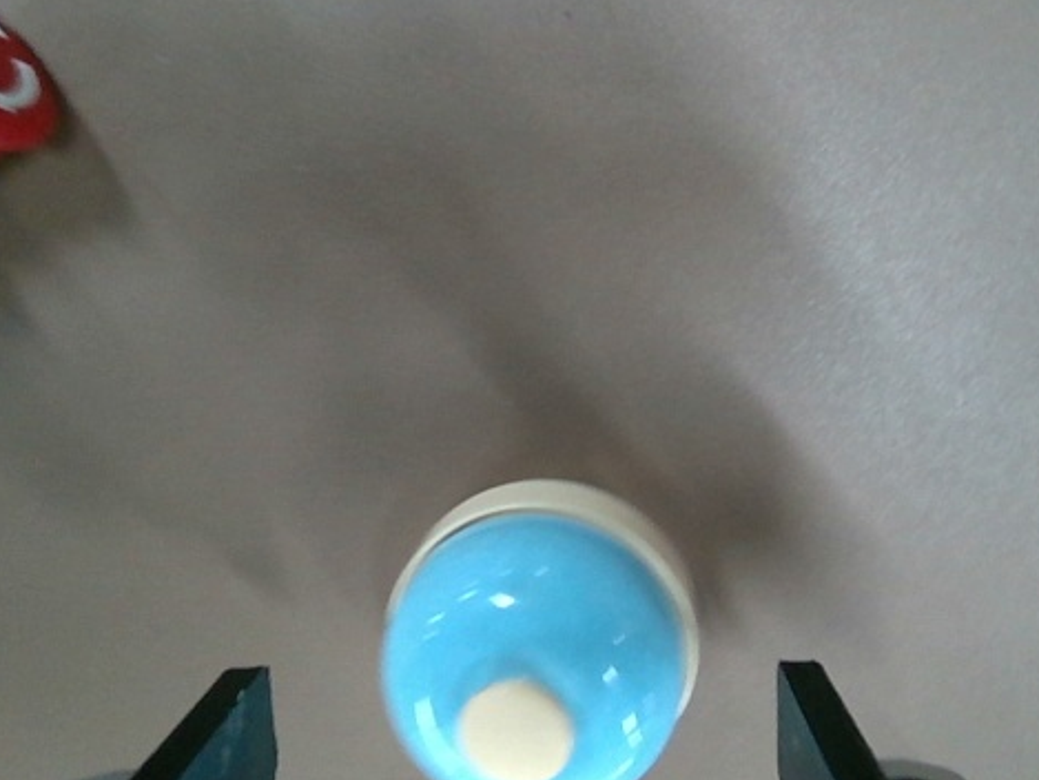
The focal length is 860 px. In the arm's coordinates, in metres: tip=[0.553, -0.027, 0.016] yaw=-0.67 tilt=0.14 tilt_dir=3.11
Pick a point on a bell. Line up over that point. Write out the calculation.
Bell: pixel (539, 650)
Going straight down, the gripper lands at: (524, 679)
Error right in the image: about 0.005 m
Error up in the image: about 0.016 m
Image right, in the arm's axes = (cos(yaw), sin(yaw)) = (cos(-0.67), sin(-0.67)) = (0.784, -0.621)
Image up, in the arm's axes = (-sin(yaw), cos(yaw)) = (0.621, 0.784)
Move = error right * image right + error up * image up = 0.005 * (0.784, -0.621) + 0.016 * (0.621, 0.784) = (0.014, 0.009) m
Goal = tip + move = (0.553, -0.027) + (0.014, 0.009) = (0.567, -0.018) m
Length of the move = sqrt(0.014^2 + 0.009^2) = 0.017 m
Lined up before the move (within 0.02 m)? 0.017 < 0.02, so yes
